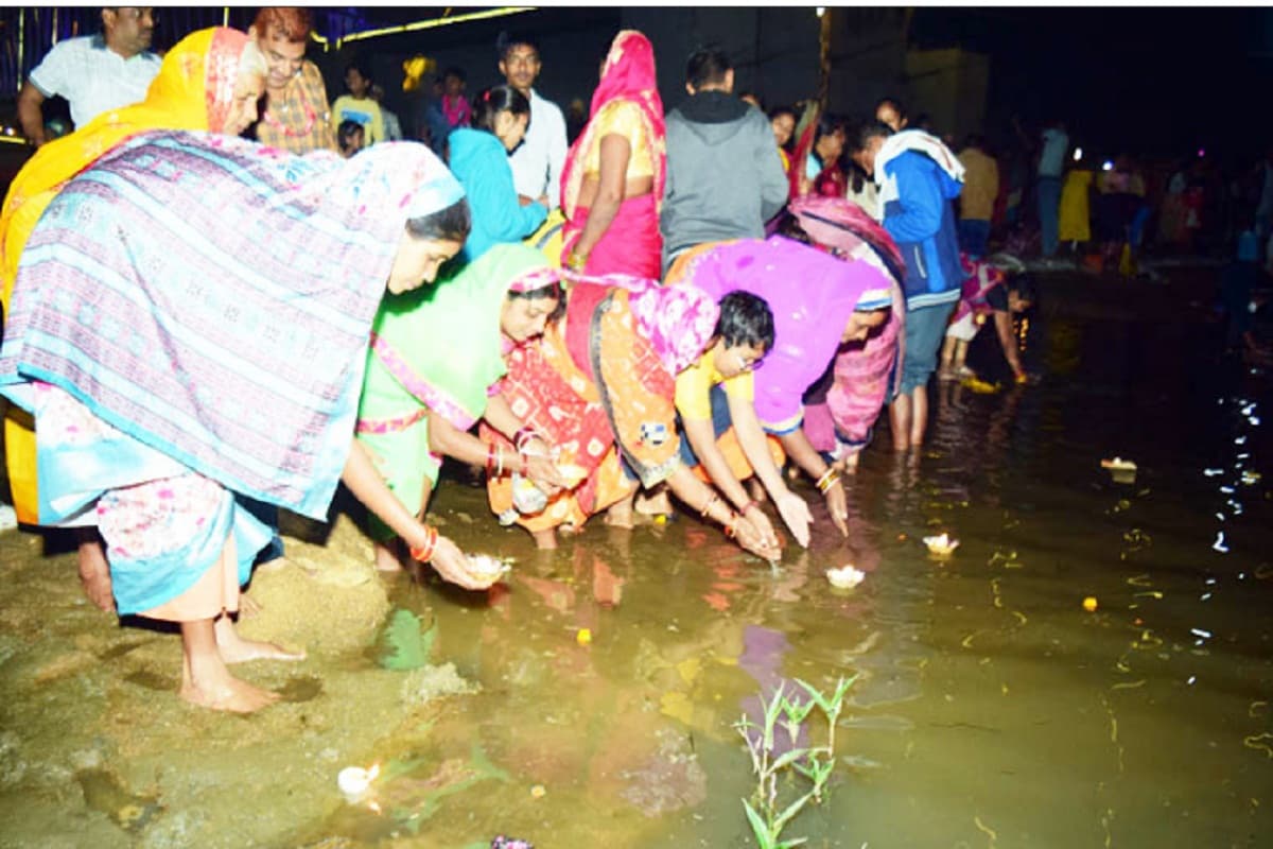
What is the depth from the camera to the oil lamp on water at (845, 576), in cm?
399.6
